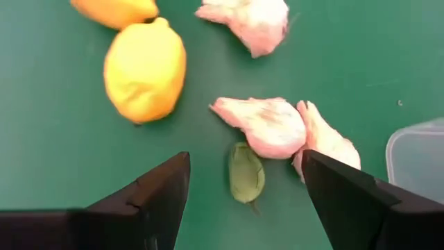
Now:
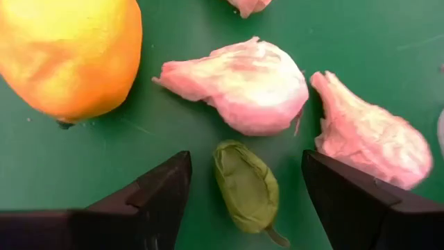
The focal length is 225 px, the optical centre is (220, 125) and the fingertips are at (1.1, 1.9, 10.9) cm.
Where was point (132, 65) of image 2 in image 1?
[179, 88]
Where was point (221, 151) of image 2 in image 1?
[236, 148]
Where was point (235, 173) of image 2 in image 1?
[240, 164]
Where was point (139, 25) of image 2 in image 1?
[184, 64]
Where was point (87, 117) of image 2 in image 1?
[150, 121]
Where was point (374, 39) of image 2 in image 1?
[350, 77]
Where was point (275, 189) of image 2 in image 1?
[262, 180]
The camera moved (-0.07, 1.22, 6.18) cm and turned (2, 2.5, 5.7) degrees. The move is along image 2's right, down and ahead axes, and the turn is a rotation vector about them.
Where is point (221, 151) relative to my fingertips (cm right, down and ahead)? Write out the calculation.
In image 1: (236, 148)
Lens distortion: small
With the camera's turn undone = (236, 148) rotated by (-2, -2.5, -5.7) degrees = (229, 155)
Disparity in x = 229 - 221 = 8 px, too small to triangulate
Depth ≈ 11.4 cm
Right of the camera = (x - centre x) * depth / focal length = (221 - 220) * 11.4 / 225 = 0.1 cm
Down from the camera = (y - centre y) * depth / focal length = (151 - 125) * 11.4 / 225 = 1.3 cm
From the fingertips = (right, down, depth) - fingertips = (0.1, 1.3, 11.4) - (1.1, 1.9, 10.9) = (-1.0, -0.6, 0.5) cm
Would the fingertips close on that exact spot? maybe
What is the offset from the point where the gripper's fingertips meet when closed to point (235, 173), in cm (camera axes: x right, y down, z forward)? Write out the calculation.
In image 1: (240, 164)
Lens distortion: small
With the camera's turn undone = (240, 164) rotated by (-2, -2.5, -5.7) degrees = (234, 170)
Disparity in y = 170 - 173 = -3 px, too small to triangulate
Depth ≈ 11.1 cm
Right of the camera = (x - centre x) * depth / focal length = (235 - 220) * 11.1 / 225 = 0.7 cm
Down from the camera = (y - centre y) * depth / focal length = (173 - 125) * 11.1 / 225 = 2.4 cm
From the fingertips = (right, down, depth) - fingertips = (0.7, 2.4, 11.1) - (1.1, 1.9, 10.9) = (-0.4, 0.5, 0.2) cm
Would the fingertips close on that exact spot? yes
